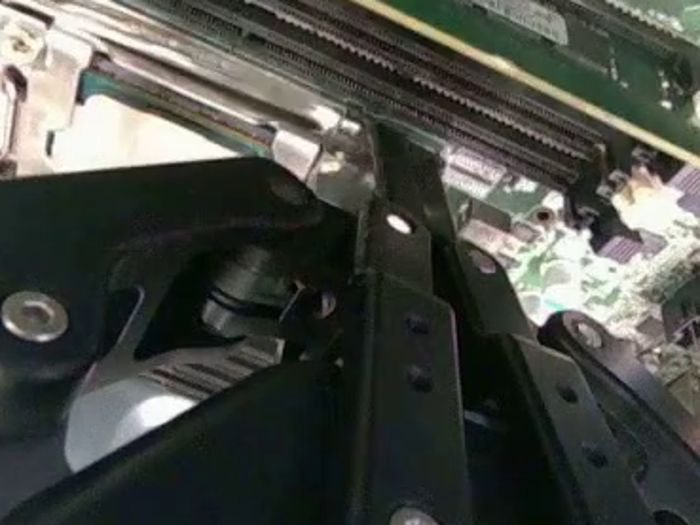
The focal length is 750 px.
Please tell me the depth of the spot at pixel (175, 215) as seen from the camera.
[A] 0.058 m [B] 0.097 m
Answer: B
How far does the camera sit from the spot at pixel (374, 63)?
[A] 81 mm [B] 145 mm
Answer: B
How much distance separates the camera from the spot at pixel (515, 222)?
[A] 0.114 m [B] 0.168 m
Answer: B
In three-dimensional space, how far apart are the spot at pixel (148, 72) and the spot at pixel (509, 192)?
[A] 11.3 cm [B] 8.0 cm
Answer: B
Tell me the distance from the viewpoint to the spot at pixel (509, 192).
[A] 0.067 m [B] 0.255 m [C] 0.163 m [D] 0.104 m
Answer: C
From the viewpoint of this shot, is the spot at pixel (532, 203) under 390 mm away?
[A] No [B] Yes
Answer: B
